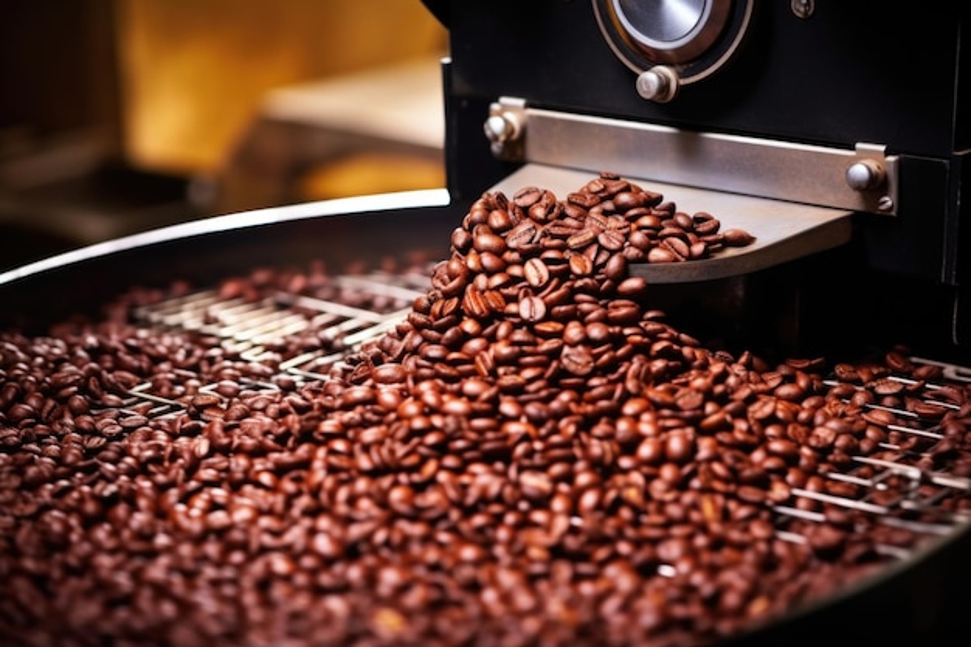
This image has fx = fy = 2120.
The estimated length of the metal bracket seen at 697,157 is 6.1 inches.
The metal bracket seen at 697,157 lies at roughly 31.3 inches from the camera.
